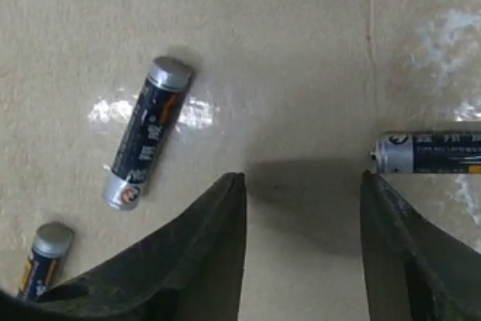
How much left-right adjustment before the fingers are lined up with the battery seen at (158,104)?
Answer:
Maybe 0.036 metres left.
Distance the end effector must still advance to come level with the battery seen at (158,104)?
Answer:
Approx. 0.011 metres.
